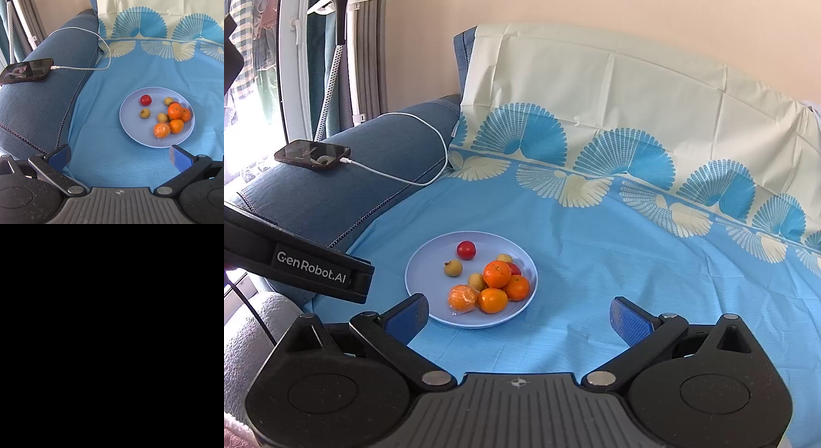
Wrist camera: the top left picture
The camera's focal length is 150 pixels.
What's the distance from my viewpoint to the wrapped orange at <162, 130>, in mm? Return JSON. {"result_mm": 325}
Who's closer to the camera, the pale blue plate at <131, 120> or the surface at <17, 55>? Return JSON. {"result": "pale blue plate at <131, 120>"}
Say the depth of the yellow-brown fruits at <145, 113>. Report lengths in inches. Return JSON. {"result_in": 15}
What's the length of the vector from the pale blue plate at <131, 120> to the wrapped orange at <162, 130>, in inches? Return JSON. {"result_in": 4}
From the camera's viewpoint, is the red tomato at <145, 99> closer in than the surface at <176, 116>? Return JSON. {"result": false}
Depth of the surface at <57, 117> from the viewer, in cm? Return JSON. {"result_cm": 35}
